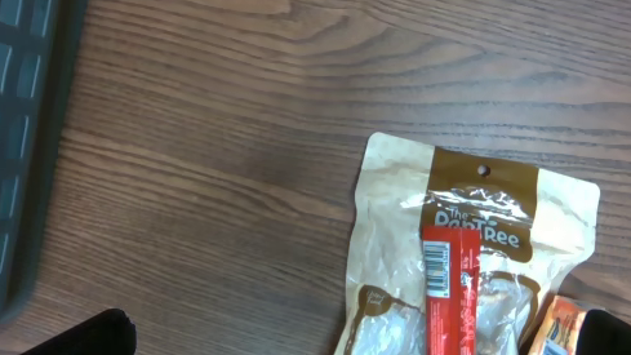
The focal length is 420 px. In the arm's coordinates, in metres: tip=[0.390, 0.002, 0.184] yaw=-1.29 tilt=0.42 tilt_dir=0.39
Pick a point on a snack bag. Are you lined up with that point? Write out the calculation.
Snack bag: at (426, 186)
Where the gripper would land: (359, 226)
Offset right in the image ≈ 0.042 m
Offset up in the image ≈ 0.027 m
Image right, in the arm's axes = (cos(yaw), sin(yaw)) = (cos(-1.29), sin(-1.29)) = (0.277, -0.961)
Image up, in the arm's axes = (-sin(yaw), cos(yaw)) = (0.961, 0.277)
Move = offset right * image right + offset up * image up = 0.042 * (0.277, -0.961) + 0.027 * (0.961, 0.277) = (0.038, -0.033) m
Goal = tip + move = (0.390, 0.002) + (0.038, -0.033) = (0.428, -0.031) m
Length of the move = sqrt(0.038^2 + (-0.033)^2) = 0.050 m
Lined up (within 0.02 m)? 0.050 >= 0.02, so no
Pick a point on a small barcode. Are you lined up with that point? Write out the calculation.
Small barcode: at (438, 249)
Where the gripper would land: (359, 226)
Offset right in the image ≈ 0.047 m
Offset up in the image ≈ -0.009 m
Image right, in the arm's axes = (cos(yaw), sin(yaw)) = (cos(-1.29), sin(-1.29)) = (0.277, -0.961)
Image up, in the arm's axes = (-sin(yaw), cos(yaw)) = (0.961, 0.277)
Move = offset right * image right + offset up * image up = 0.047 * (0.277, -0.961) + (-0.009) * (0.961, 0.277) = (0.004, -0.048) m
Goal = tip + move = (0.390, 0.002) + (0.004, -0.048) = (0.394, -0.046) m
Length of the move = sqrt(0.004^2 + (-0.048)^2) = 0.048 m
Lined up (within 0.02 m)? 0.048 >= 0.02, so no
